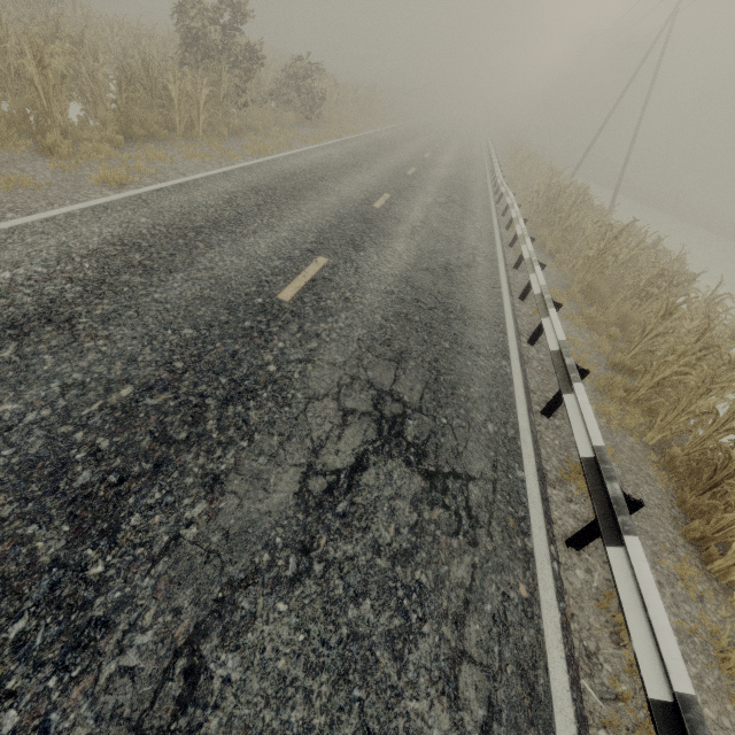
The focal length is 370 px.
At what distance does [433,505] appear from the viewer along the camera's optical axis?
338 centimetres

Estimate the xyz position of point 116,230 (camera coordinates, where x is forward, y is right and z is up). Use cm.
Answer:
(537, -367, 201)

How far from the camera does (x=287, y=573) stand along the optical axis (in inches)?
101

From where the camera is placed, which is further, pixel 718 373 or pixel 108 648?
pixel 718 373

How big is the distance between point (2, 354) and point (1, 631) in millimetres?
2349

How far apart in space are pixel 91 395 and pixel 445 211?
1105 centimetres

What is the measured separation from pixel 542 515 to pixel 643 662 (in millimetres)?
1506

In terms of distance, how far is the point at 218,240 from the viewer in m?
5.92

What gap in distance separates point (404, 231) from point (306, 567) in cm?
802

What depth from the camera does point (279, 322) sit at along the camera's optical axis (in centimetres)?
471

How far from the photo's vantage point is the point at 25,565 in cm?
218

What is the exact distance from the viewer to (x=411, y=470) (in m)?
3.61

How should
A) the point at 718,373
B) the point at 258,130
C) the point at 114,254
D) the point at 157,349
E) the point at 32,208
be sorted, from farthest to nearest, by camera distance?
the point at 258,130 > the point at 718,373 > the point at 32,208 > the point at 114,254 > the point at 157,349

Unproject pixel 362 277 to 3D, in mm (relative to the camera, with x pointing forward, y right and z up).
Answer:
(6387, -90, 1567)

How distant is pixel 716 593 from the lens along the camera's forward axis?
152 inches

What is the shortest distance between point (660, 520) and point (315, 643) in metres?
4.39

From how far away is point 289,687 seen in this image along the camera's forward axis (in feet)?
7.02

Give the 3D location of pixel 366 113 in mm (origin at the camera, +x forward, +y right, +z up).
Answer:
(25781, -40, 17845)

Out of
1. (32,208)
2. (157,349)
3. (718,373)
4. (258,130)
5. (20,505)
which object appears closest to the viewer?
(20,505)

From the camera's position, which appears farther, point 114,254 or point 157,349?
point 114,254

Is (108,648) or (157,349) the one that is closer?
(108,648)

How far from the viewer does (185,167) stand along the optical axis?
8727mm
